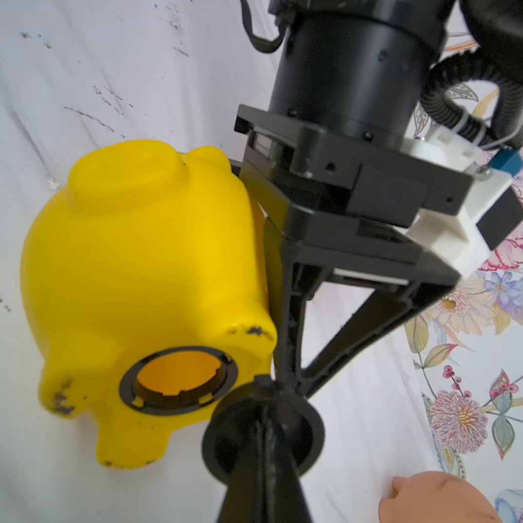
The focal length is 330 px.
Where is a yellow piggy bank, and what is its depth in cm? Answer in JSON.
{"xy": [144, 278], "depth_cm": 9.6}
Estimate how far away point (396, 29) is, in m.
0.100
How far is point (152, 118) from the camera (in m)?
0.244
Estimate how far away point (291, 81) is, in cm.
11.9
